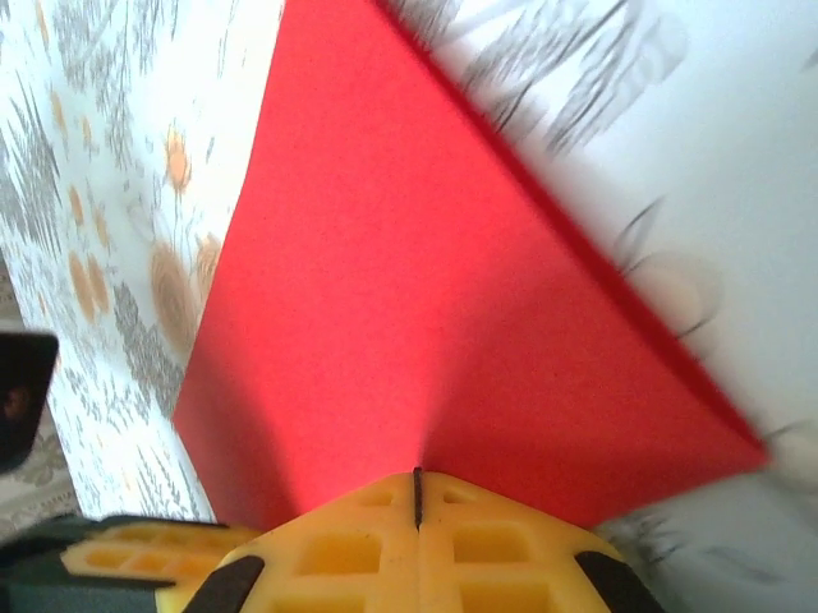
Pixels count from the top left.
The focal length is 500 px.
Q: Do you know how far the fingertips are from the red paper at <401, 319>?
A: I'd put it at 0.034 m.
